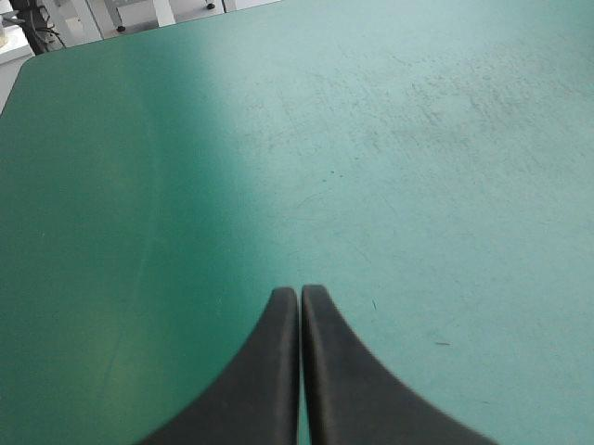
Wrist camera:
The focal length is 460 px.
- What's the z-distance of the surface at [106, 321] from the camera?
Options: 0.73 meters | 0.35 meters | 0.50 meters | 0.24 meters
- 0.35 meters
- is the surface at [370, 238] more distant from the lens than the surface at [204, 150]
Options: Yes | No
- No
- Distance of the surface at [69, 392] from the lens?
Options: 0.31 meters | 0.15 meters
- 0.31 meters
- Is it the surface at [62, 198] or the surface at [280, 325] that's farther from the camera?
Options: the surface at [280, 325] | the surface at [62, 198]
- the surface at [62, 198]
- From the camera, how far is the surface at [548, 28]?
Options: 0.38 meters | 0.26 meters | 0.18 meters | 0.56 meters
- 0.56 meters
